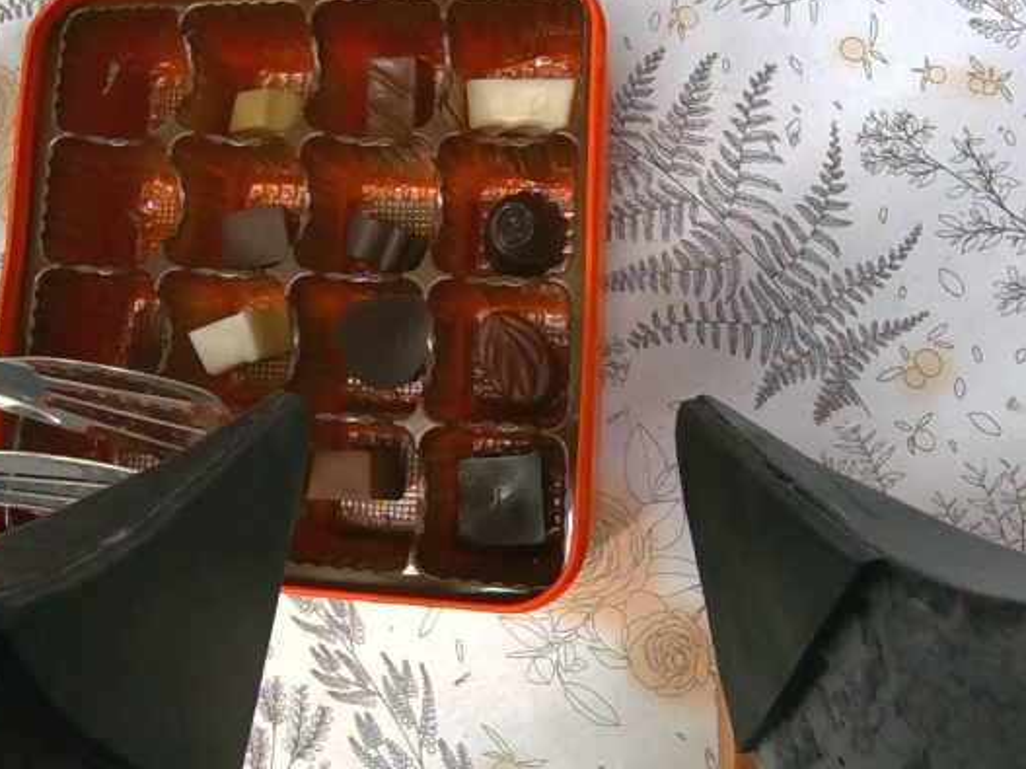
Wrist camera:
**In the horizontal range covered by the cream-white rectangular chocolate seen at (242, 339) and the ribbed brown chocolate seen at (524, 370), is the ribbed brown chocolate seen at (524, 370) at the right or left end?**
Right.

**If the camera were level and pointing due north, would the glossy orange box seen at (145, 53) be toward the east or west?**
West.

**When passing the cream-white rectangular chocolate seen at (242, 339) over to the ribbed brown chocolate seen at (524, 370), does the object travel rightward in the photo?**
Yes.

